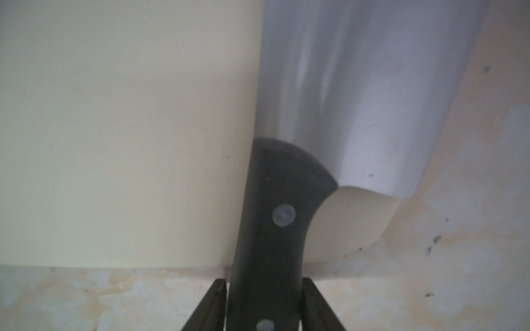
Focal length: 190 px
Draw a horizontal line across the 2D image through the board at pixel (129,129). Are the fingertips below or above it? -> below
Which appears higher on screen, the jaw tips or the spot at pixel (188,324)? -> the jaw tips
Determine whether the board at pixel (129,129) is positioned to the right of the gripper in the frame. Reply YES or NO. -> NO
